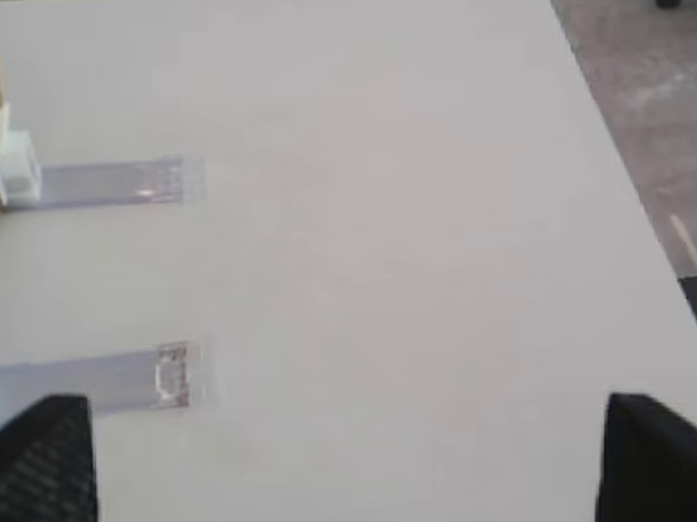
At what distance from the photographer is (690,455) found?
0.097m

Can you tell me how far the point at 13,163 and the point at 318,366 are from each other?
221mm

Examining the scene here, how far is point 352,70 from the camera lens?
0.635 metres

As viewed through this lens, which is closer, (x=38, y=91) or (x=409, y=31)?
(x=38, y=91)

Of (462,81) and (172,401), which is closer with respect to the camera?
(172,401)

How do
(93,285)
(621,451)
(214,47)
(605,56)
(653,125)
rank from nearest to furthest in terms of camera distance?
1. (621,451)
2. (93,285)
3. (214,47)
4. (653,125)
5. (605,56)

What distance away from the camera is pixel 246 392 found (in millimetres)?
467

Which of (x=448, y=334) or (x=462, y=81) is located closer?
(x=448, y=334)

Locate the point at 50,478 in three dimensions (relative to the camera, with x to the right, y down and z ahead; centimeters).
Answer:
(-3.6, 2.6, 10.5)

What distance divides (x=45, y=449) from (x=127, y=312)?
1.329 feet

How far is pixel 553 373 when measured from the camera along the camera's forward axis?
0.479 meters

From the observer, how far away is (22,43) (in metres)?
0.645

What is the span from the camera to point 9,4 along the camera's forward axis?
26.58 inches

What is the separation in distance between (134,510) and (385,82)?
34.7 centimetres

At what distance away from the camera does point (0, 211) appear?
0.542 m

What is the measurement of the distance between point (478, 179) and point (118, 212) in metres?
0.231

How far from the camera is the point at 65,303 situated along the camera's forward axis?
50.0 cm

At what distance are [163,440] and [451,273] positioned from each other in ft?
0.633

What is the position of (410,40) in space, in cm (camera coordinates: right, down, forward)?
(4.7, -16.7, 65.9)

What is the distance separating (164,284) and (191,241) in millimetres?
35

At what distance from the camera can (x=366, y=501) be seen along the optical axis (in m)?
0.431

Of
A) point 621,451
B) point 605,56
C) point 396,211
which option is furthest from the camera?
point 605,56

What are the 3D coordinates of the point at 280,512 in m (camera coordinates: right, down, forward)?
(-0.033, 0.123, 0.426)
